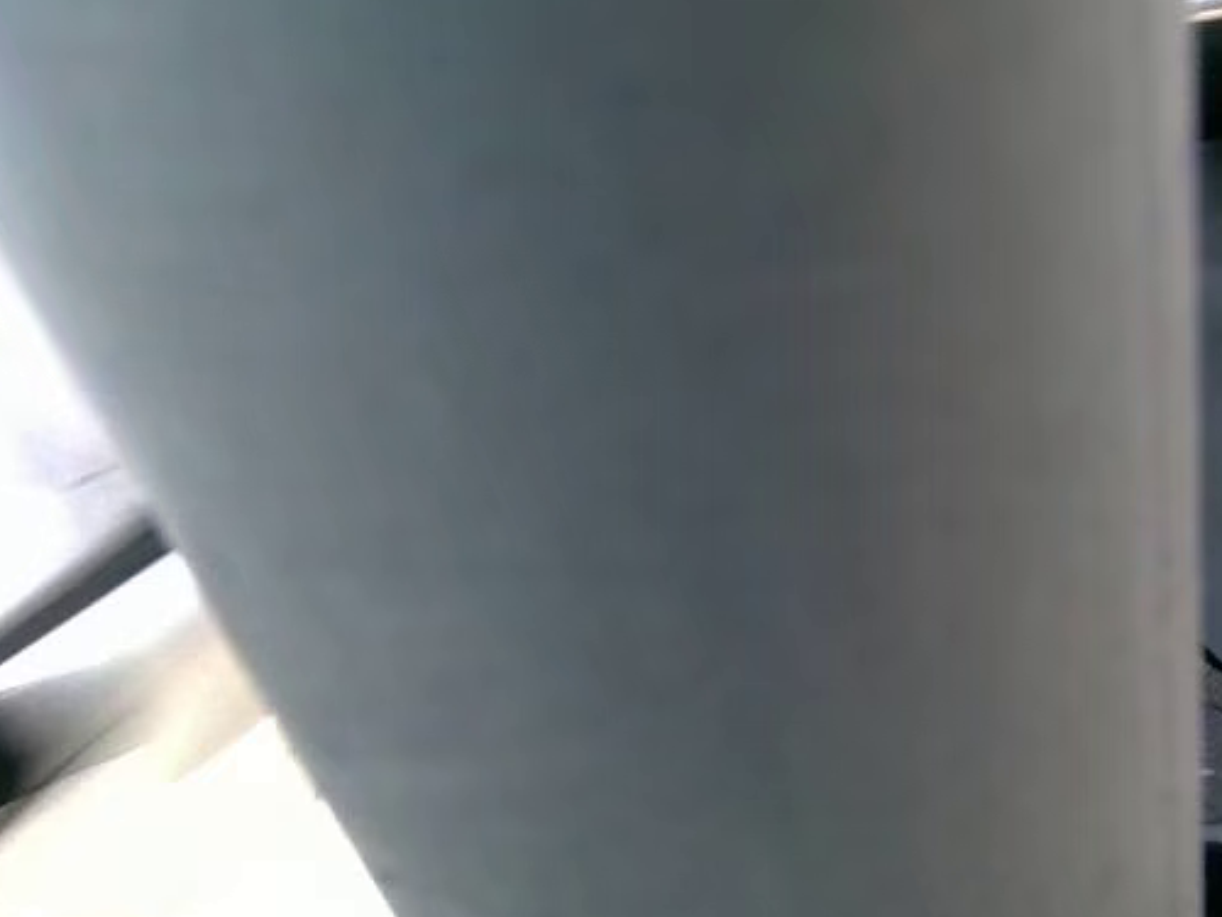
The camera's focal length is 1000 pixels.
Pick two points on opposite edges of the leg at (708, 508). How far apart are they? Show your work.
Actual span ≈ 6.1 cm
Endpoints: (157, 508), (1196, 508)
Apparent span = 1196 - 157 = 1039 px
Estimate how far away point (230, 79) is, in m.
0.043
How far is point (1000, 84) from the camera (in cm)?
4.7
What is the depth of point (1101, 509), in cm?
5.5
